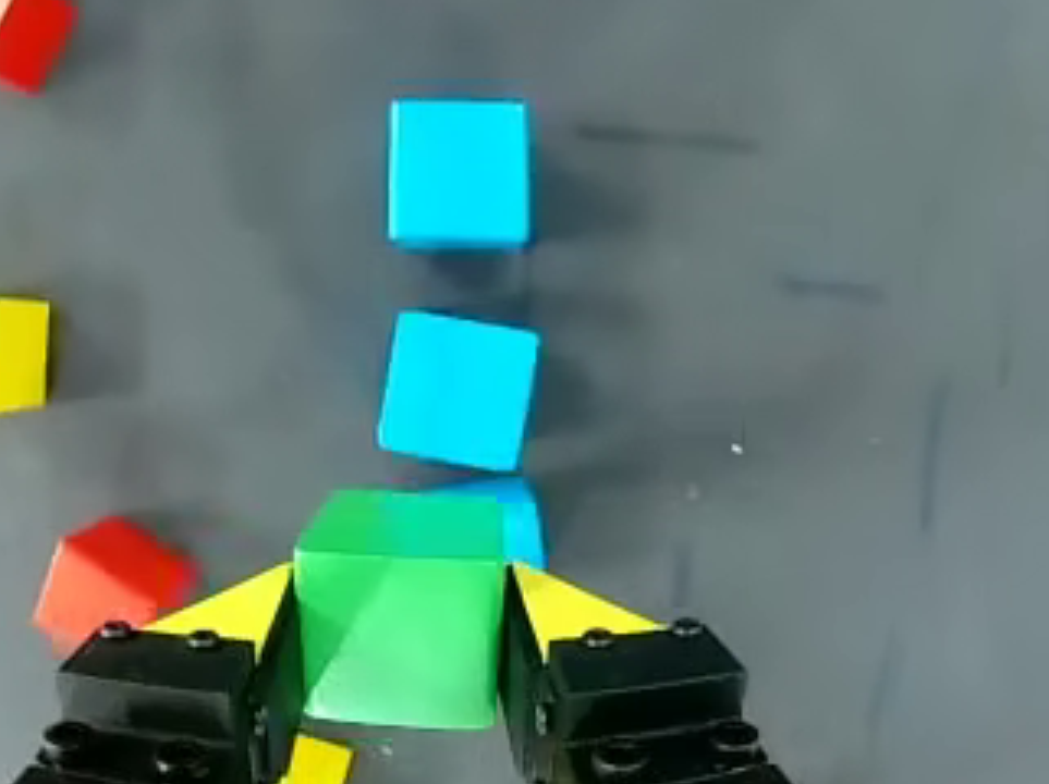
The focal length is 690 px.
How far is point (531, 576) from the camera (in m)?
0.096
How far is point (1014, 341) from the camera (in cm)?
16.4
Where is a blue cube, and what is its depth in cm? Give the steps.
Location: (459, 380)
Opposite edges: (385, 379), (527, 404)
Apparent span = √((527 - 385)² + (404 - 379)²) = 144 px
Physical span ≈ 3.0 cm
Distance = focal length · physical span / apparent span = 690 · 3.0 / 144 = 14.4 cm
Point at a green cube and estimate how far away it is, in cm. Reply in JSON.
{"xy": [400, 573], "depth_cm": 9.1}
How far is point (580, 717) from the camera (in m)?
0.061
